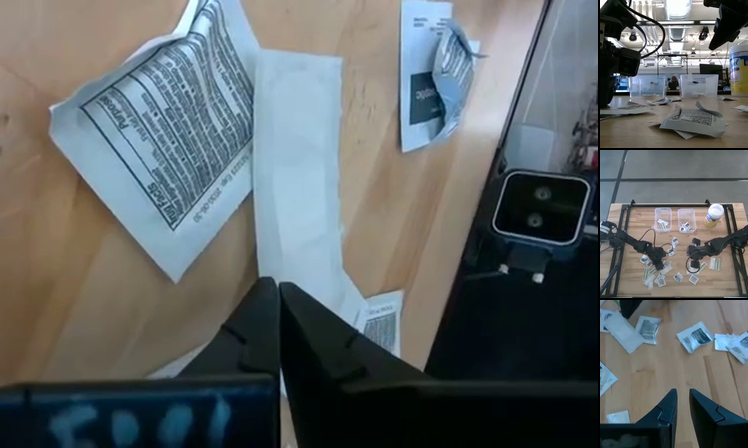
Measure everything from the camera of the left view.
Q: Should the end effector go left or right so it's aligned with the square printed packet at (170, 125)?
A: Left.
Q: If the end effector travels 2 in straight along where it's pointed, does it stop short of the long pale strip at (298, 150)?
A: No.
Q: To get my fingers lined up with the long pale strip at (298, 150), which way and how far do I move sideways in inches?
A: 0.2 in to the right.
Q: In the hand cam, gripper up or down to aim squarely at the long pale strip at (298, 150)?
A: Up.
Q: Could you estimate how far the square printed packet at (170, 125) is from the camera in inches?
A: 3.4 in.
